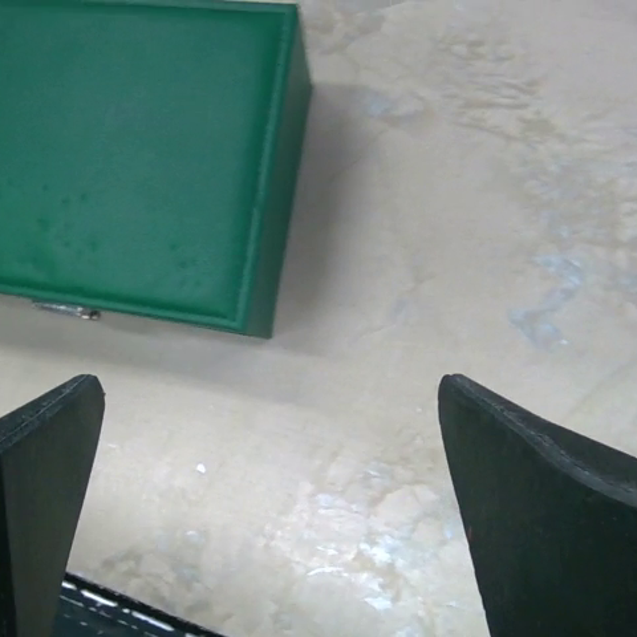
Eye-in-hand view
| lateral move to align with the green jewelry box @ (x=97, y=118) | left 9.3cm |
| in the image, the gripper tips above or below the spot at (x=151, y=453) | above |
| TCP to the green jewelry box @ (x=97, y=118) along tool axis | 19.7cm |
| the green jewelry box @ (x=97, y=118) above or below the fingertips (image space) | above |
